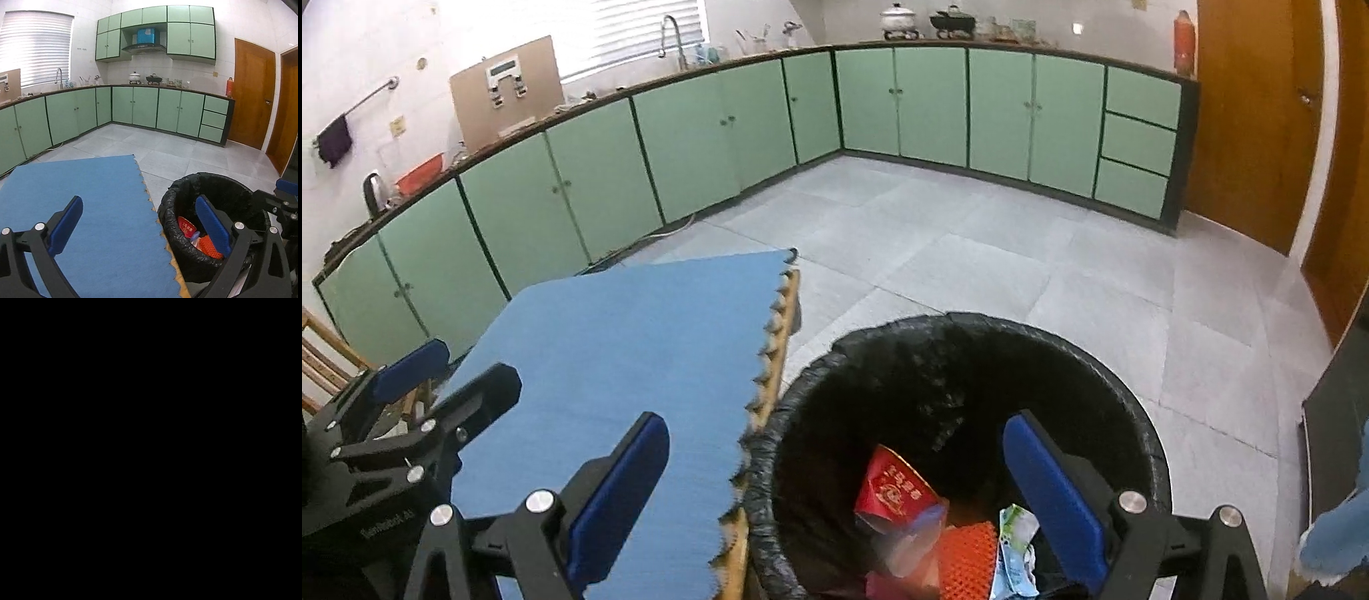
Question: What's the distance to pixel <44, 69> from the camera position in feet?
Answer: 4.7 feet

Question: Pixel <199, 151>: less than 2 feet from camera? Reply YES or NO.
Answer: NO

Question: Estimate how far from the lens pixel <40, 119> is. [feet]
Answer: 4.2 feet

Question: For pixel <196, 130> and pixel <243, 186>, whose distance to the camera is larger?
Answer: pixel <196, 130>

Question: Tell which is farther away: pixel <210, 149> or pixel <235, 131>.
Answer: pixel <235, 131>

